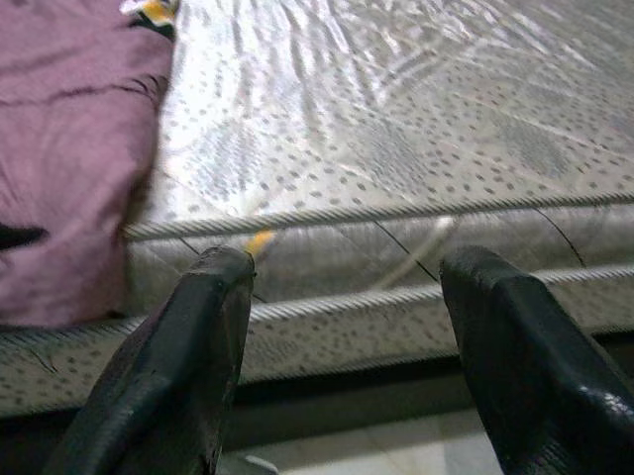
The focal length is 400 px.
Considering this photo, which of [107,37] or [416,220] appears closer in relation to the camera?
[416,220]

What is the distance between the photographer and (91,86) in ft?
1.15

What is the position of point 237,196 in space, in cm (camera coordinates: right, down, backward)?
(-6.4, -2.9, -32.2)

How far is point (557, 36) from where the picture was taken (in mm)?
635

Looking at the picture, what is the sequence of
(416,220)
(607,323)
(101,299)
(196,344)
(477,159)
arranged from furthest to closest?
1. (607,323)
2. (477,159)
3. (416,220)
4. (101,299)
5. (196,344)

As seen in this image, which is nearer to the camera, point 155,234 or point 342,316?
point 155,234

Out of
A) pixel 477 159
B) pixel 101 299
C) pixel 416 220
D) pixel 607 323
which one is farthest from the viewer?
pixel 607 323

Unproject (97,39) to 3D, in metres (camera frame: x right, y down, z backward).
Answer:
(-0.228, -0.201, -0.420)

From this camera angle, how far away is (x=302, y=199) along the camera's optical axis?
326mm

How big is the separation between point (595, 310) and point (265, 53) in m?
0.48

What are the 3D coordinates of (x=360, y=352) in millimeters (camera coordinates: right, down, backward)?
(43, 123, -413)

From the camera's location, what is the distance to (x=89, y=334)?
0.30 metres

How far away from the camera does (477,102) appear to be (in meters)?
0.46

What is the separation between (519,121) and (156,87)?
38.2 centimetres

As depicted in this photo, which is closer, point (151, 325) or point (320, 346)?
point (151, 325)

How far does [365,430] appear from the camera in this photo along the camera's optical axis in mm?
607

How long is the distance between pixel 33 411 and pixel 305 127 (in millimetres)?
368

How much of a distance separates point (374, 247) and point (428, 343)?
16.3 centimetres

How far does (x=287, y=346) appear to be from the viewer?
372 millimetres

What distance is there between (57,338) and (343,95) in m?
0.35

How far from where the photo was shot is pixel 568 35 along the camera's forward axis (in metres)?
0.64

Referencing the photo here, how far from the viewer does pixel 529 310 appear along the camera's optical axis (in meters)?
0.07

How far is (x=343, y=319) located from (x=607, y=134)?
355mm
